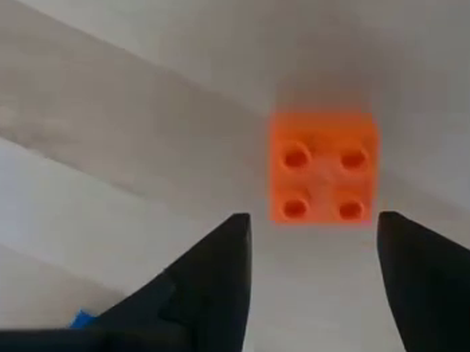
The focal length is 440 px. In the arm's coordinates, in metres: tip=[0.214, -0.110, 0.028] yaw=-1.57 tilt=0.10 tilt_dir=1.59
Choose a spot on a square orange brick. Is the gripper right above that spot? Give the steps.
Square orange brick: pixel (321, 171)
Spot straight below the gripper: (315, 192)
Gap right in the picture ≈ 0.001 m
Gap up in the picture ≈ 0.007 m
Picture right, in the arm's axes = (cos(yaw), sin(yaw)) = (cos(-1.57), sin(-1.57)) = (0.001, -1.000)
Picture up, in the arm's axes = (-sin(yaw), cos(yaw)) = (1.000, 0.001)
Move = gap right · picture right + gap up · picture up = 0.001 · (0.001, -1.000) + 0.007 · (1.000, 0.001) = (0.007, -0.001) m
Goal = tip + move = (0.214, -0.110) + (0.007, -0.001) = (0.221, -0.111) m
Length of the move = √(0.007² + (-0.001)²) = 0.007 m
Lined up (within 0.02 m)? 0.007 < 0.02, so yes
